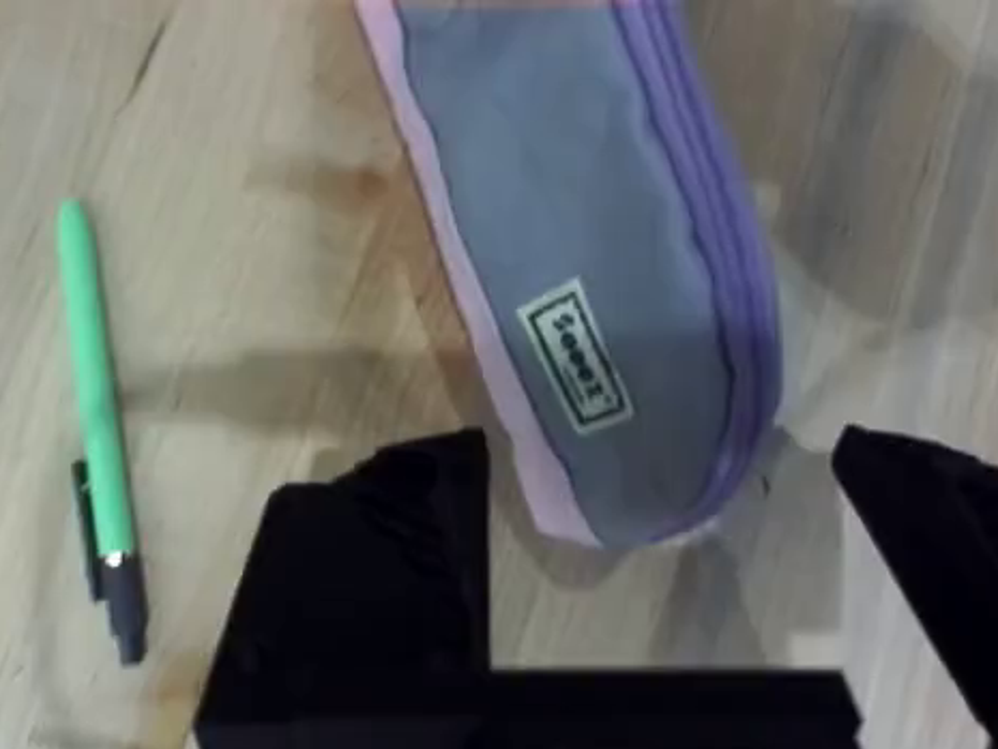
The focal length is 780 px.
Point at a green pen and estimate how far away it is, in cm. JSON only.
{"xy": [95, 419], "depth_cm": 24.4}
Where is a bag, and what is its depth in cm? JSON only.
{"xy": [604, 322], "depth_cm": 20.1}
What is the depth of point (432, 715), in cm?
9.0
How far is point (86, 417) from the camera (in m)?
0.245
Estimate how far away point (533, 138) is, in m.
0.201
